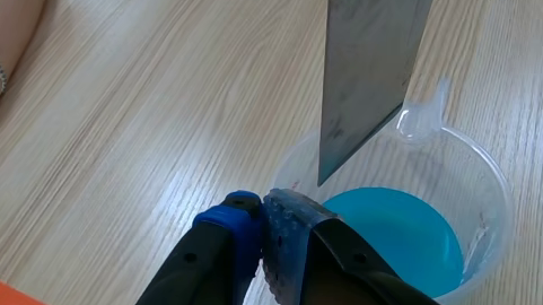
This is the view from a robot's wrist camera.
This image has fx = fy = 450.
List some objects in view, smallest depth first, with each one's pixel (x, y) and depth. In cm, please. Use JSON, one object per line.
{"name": "clear plastic cup", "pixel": [414, 154], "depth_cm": 21.2}
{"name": "blue liquid", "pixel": [414, 240], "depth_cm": 23.4}

